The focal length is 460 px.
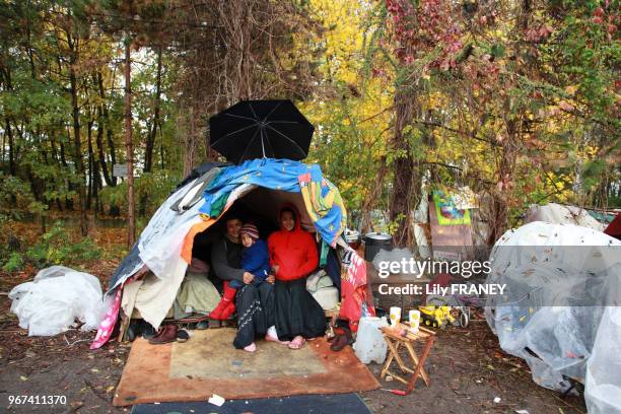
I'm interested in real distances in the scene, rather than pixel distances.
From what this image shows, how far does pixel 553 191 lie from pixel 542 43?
80.7 inches

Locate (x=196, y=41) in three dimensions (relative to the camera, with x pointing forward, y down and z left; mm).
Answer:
(6879, -2459, 1692)

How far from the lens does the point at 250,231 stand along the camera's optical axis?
4.79 meters

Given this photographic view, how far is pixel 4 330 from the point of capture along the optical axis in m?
4.46

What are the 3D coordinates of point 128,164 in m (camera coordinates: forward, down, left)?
(7.12, -0.65, 2.79)

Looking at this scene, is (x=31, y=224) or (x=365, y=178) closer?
(x=365, y=178)

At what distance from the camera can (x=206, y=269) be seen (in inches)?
191

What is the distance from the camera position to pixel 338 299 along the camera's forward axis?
15.6ft

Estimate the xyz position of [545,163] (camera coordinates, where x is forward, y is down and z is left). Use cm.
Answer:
(556, -52, -282)

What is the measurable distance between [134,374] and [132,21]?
4.78 meters

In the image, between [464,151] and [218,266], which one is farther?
[464,151]

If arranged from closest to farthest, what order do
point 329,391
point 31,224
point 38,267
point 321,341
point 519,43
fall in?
1. point 329,391
2. point 321,341
3. point 519,43
4. point 38,267
5. point 31,224

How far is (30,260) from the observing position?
22.1 ft

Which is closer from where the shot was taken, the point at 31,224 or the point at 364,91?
the point at 364,91

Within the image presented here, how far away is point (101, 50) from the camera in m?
8.31

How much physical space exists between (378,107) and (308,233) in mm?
3098

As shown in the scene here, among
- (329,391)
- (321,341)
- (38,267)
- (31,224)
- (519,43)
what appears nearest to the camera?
(329,391)

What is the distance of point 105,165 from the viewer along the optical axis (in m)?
12.5

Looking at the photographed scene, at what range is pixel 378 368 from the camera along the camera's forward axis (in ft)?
12.9

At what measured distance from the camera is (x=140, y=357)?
12.7ft

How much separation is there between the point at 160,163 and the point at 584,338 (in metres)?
11.1

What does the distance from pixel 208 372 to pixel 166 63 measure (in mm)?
6398

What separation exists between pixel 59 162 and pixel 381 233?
662 cm
